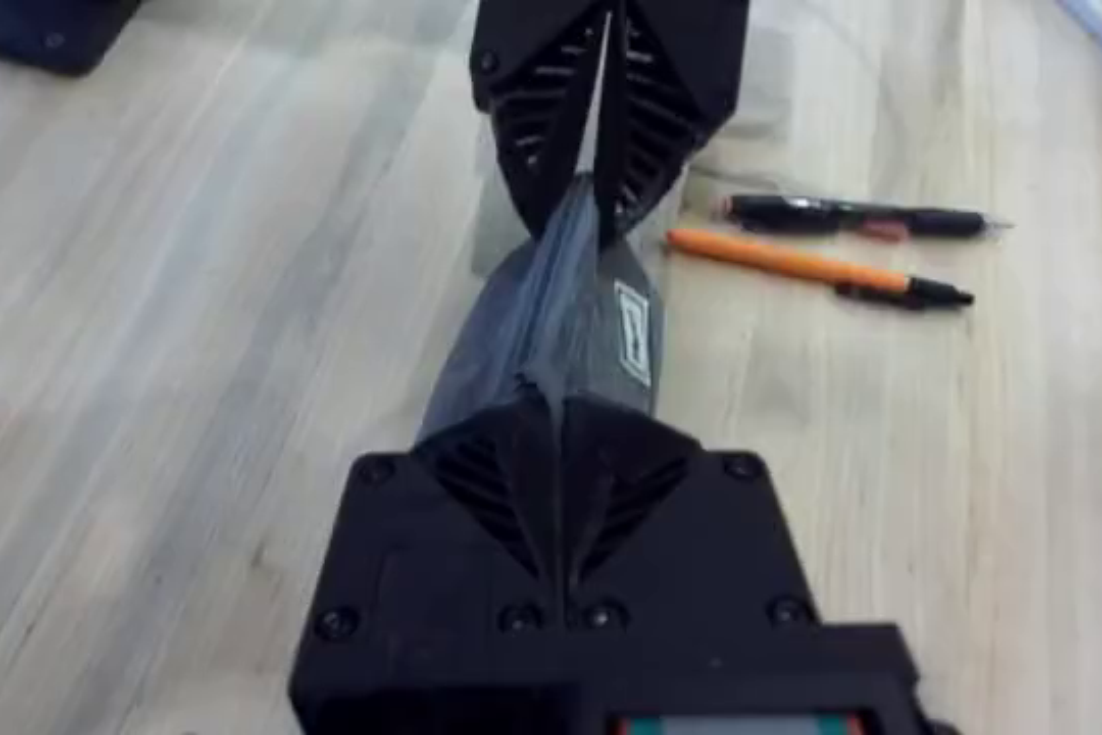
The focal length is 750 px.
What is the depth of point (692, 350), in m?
0.329
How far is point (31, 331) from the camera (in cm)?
30.0
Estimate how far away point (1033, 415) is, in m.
0.334
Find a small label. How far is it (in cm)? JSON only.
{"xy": [633, 305], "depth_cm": 26.3}
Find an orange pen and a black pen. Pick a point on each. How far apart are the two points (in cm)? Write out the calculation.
Orange pen: at (868, 284), depth ≈ 34.5 cm
Black pen: at (770, 213), depth ≈ 35.4 cm
Difference in the image plane ≈ 5.5 cm
Depth difference = 35.4 − 34.5 = 0.9 cm
Distance = √(difference in the image plane² + depth difference²) = √(5.5² + 0.9²) = 5.6 cm
